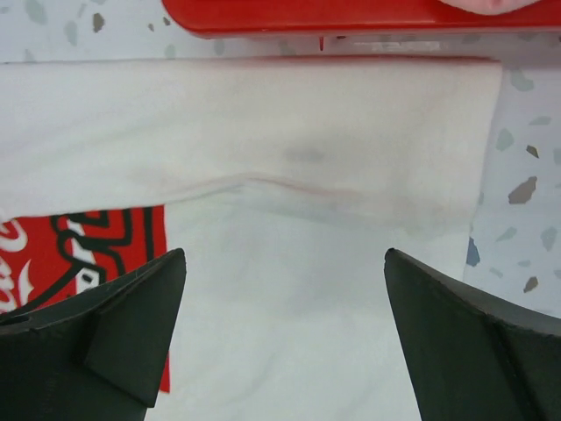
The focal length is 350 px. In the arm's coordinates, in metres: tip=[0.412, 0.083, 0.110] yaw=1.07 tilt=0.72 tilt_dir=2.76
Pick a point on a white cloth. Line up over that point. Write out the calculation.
White cloth: at (285, 335)
Spot straight below the gripper: (300, 217)
Error right in the picture ≈ -0.012 m
Error up in the picture ≈ -0.095 m
Picture right, in the arm's axes = (cos(yaw), sin(yaw)) = (cos(1.07), sin(1.07)) = (0.480, 0.877)
Picture up, in the arm's axes = (-sin(yaw), cos(yaw)) = (-0.877, 0.480)
Move = error right × picture right + error up × picture up = -0.012 × (0.480, 0.877) + (-0.095) × (-0.877, 0.480) = (0.078, -0.056) m
Target = tip + move = (0.412, 0.083) + (0.078, -0.056) = (0.490, 0.027) m
Length of the move = √(0.078² + (-0.056)²) = 0.096 m
Lined up already (within 0.02 m)? 0.096 ≥ 0.02, so no
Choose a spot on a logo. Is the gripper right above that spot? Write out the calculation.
Logo: at (59, 256)
Spot straight below the gripper: (300, 217)
Error right in the picture ≈ -0.196 m
Error up in the picture ≈ -0.036 m
Picture right, in the arm's axes = (cos(yaw), sin(yaw)) = (cos(1.07), sin(1.07)) = (0.480, 0.877)
Picture up, in the arm's axes = (-sin(yaw), cos(yaw)) = (-0.877, 0.480)
Move = error right × picture right + error up × picture up = -0.196 × (0.480, 0.877) + (-0.036) × (-0.877, 0.480) = (-0.063, -0.189) m
Target = tip + move = (0.412, 0.083) + (-0.063, -0.189) = (0.349, -0.106) m
Length of the move = √((-0.063)² + (-0.189)²) = 0.199 m
Lined up (within 0.02 m)? 0.199 ≥ 0.02, so no
